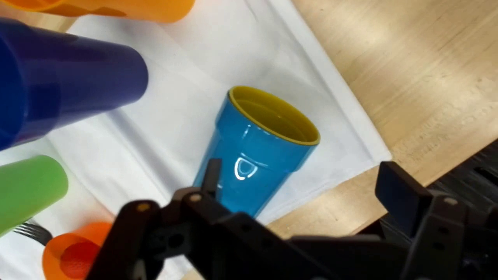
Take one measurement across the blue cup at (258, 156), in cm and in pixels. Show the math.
True span ≈ 7.0 cm
Edges: (215, 125), (287, 177)
Span in the image = sqrt((287 - 215)^2 + (177 - 125)^2) = 89 px
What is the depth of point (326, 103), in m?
0.276
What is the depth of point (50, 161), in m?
0.366
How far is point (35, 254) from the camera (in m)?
0.420
